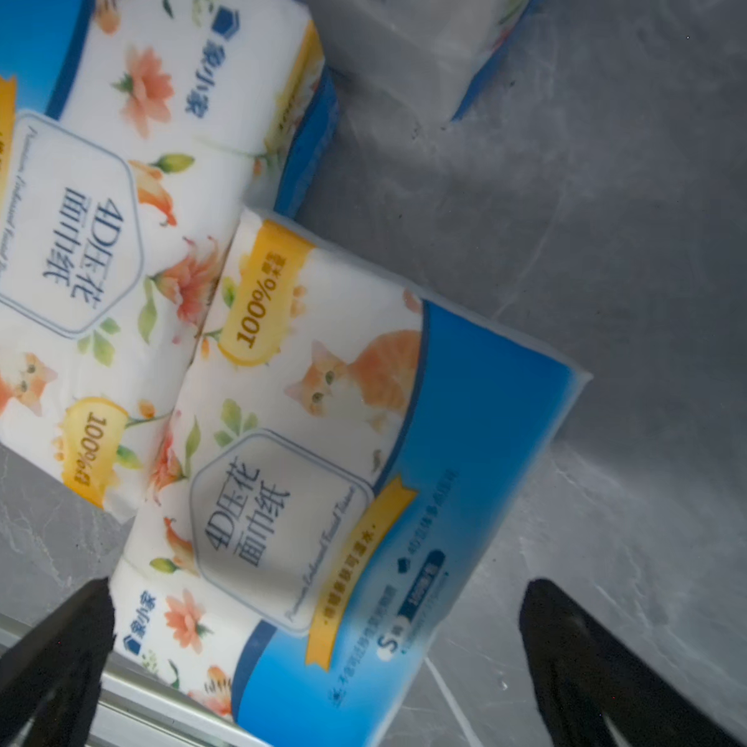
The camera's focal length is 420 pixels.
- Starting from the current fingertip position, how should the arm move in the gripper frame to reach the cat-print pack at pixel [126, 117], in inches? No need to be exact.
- 2 inches to the left, 4 inches up, 2 inches forward
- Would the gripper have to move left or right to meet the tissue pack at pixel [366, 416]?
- right
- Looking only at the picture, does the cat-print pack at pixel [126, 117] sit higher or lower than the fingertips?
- higher
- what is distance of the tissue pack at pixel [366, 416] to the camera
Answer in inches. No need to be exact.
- approx. 4 inches
